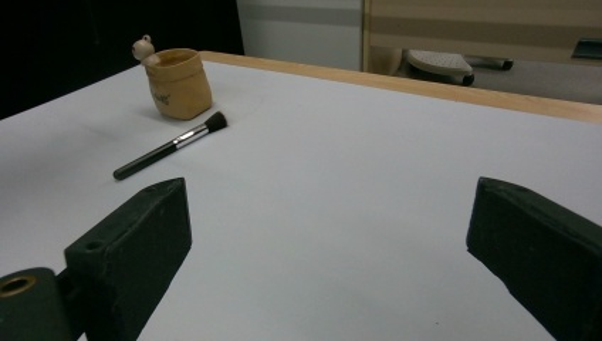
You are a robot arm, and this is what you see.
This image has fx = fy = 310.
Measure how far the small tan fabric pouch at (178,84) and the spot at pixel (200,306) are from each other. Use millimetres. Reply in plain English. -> Looks like 289 millimetres.
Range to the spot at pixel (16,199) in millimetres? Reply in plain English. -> 323 millimetres.
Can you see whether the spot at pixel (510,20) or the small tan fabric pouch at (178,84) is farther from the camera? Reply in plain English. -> I'd go with the spot at pixel (510,20).
